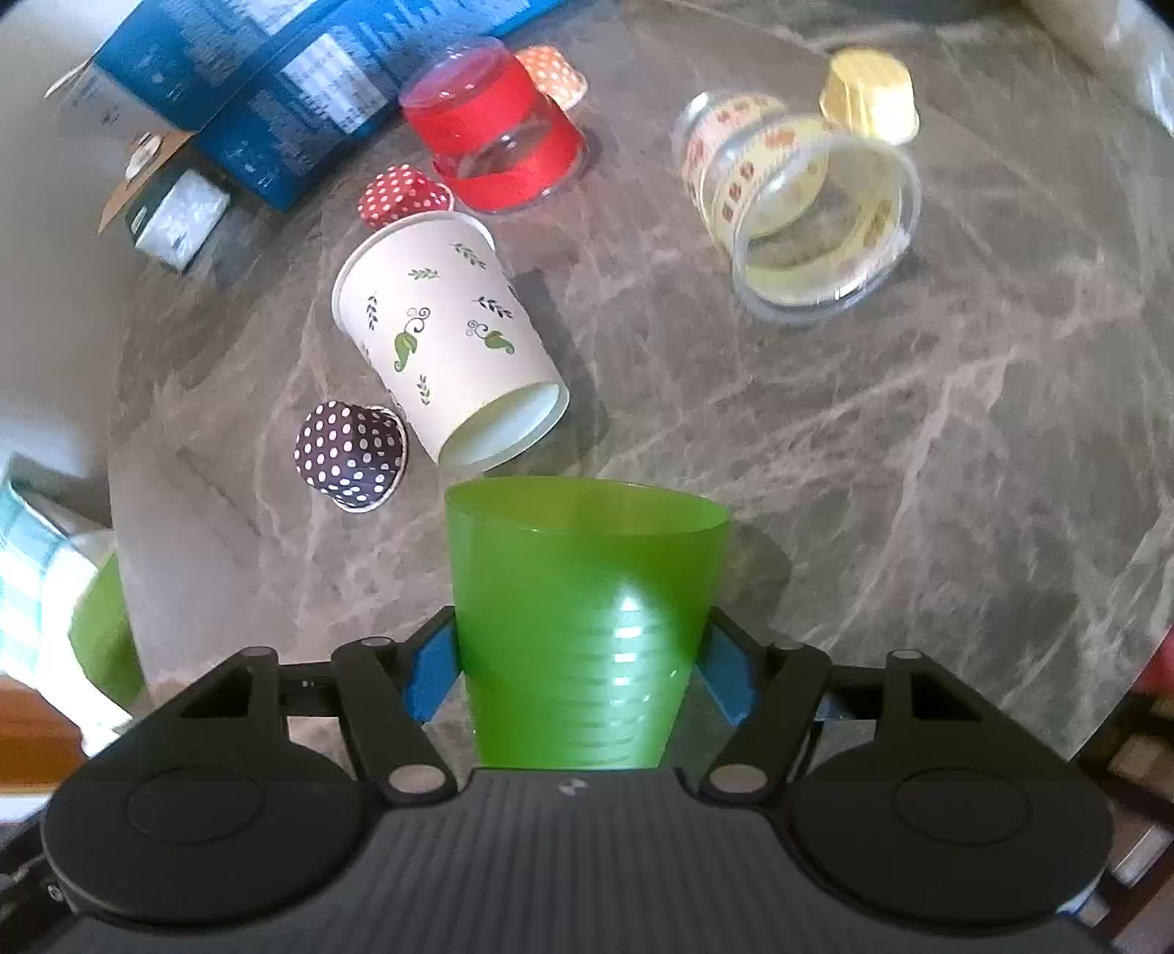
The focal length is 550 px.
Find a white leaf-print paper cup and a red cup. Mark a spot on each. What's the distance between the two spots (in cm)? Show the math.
White leaf-print paper cup: at (448, 338), depth ≈ 16.4 cm
Red cup: at (492, 125), depth ≈ 19.7 cm
Difference across the image ≈ 10.8 cm
Depth difference = 19.7 - 16.4 = 3.3 cm
Total distance = sqrt(difference across the image^2 + depth difference^2) = sqrt(10.8^2 + 3.3^2) = 11.3 cm
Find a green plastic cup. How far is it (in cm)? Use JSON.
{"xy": [588, 610], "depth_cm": 9.7}
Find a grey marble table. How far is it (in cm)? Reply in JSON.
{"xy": [918, 456], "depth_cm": 16.0}
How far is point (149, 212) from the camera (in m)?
0.33
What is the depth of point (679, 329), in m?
0.20
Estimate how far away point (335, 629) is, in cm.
22.6
